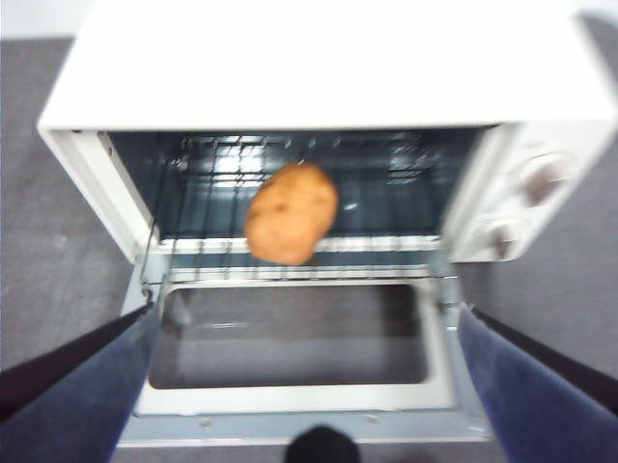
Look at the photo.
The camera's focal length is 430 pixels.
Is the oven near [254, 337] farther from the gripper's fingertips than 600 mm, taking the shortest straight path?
No
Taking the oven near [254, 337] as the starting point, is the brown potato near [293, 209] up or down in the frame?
Up
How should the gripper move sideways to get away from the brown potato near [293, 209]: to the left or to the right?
Right
